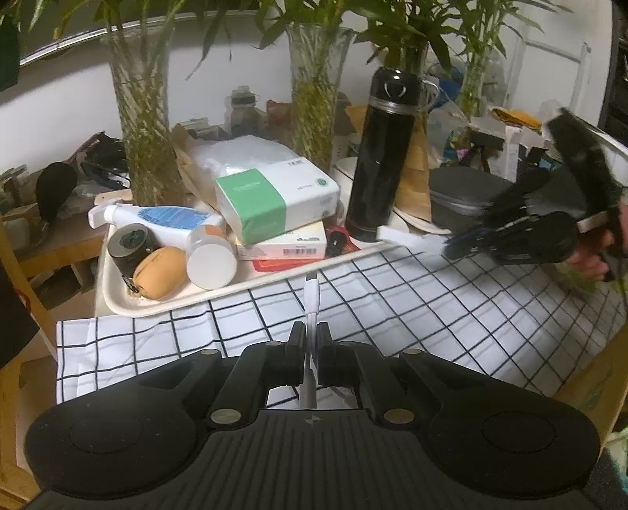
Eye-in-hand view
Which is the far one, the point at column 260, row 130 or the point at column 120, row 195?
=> In this photo, of the point at column 260, row 130 and the point at column 120, row 195, the more distant one is the point at column 260, row 130.
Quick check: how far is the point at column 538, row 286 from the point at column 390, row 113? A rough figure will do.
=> The point at column 538, row 286 and the point at column 390, row 113 are 14 inches apart.
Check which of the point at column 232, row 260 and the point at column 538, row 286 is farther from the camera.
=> Seen from the camera, of the point at column 232, row 260 and the point at column 538, row 286 the further one is the point at column 538, row 286.
